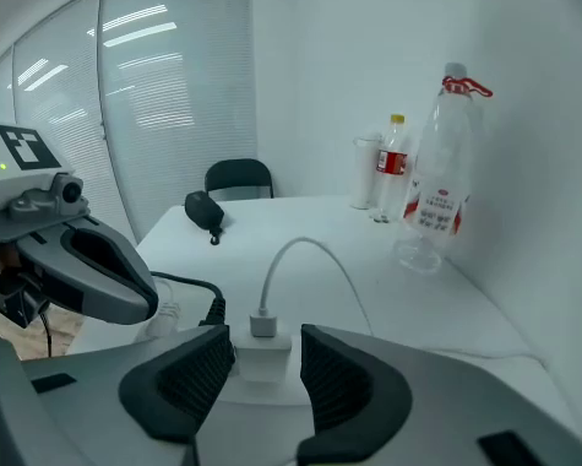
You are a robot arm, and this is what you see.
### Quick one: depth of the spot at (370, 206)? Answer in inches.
19.8 inches.

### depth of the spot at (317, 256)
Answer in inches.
12.3 inches.

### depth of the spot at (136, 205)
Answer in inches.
46.7 inches.

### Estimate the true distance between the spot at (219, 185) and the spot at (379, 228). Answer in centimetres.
104.7 centimetres.

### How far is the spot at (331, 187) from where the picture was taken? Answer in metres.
0.748 metres.

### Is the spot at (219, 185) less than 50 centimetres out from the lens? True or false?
False.

